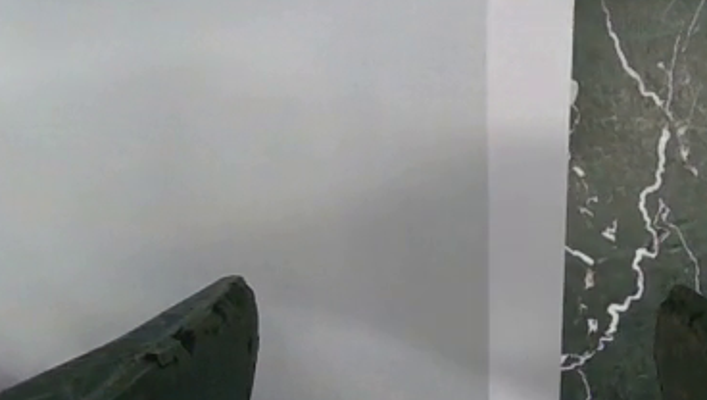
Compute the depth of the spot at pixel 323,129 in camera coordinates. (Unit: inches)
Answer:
8.5
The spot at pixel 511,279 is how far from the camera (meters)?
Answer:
0.227
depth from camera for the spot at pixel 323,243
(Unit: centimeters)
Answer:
22.9
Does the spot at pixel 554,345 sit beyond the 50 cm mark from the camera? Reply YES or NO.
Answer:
NO
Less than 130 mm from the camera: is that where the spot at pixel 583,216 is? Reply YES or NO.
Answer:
NO
